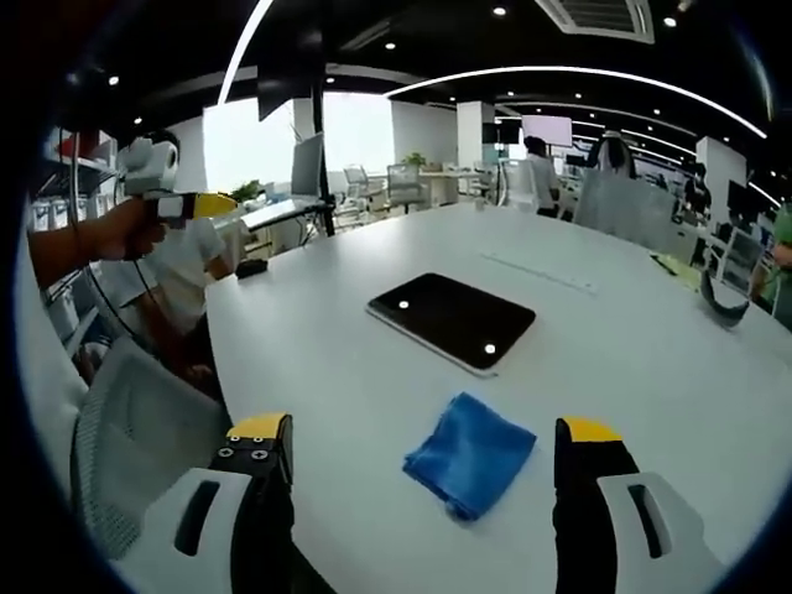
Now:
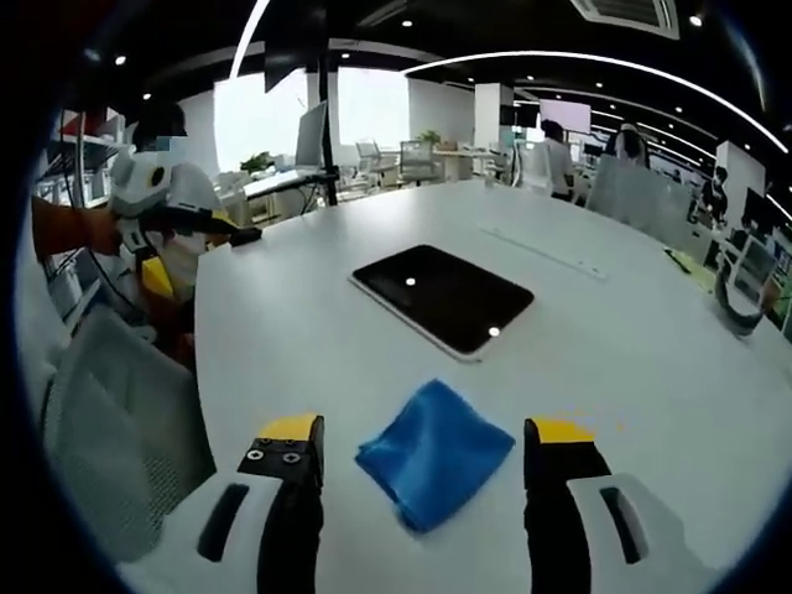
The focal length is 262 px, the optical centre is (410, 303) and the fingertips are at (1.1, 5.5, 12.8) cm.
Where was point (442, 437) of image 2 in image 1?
[478, 443]
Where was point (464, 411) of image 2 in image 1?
[493, 418]
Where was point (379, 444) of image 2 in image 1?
[422, 454]
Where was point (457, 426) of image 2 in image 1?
[489, 432]
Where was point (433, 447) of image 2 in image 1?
[471, 451]
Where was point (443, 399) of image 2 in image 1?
[475, 410]
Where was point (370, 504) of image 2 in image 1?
[421, 507]
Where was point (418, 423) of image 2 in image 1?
[456, 433]
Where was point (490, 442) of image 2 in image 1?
[516, 442]
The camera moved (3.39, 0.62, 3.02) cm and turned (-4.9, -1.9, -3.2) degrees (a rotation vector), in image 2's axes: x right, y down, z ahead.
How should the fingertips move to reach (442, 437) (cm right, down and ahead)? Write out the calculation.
In image 1: (478, 443)
Lens distortion: too large to triangulate
Estimated depth ≈ 17.0 cm
Right of the camera ≈ 2.2 cm
Down from the camera ≈ 9.7 cm
From the fingertips = (right, down, depth) − fingertips = (2.2, 9.7, 17.0) − (1.1, 5.5, 12.8) = (1.1, 4.2, 4.2) cm
Between the fingers? no
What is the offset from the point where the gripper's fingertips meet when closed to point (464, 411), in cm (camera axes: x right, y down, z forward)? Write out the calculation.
In image 1: (493, 418)
Lens distortion: too large to triangulate
Estimated depth ≈ 18.7 cm
Right of the camera ≈ 4.1 cm
Down from the camera ≈ 8.4 cm
From the fingertips = (right, down, depth) − fingertips = (4.1, 8.4, 18.7) − (1.1, 5.5, 12.8) = (3.0, 2.9, 5.9) cm
Between the fingers? no
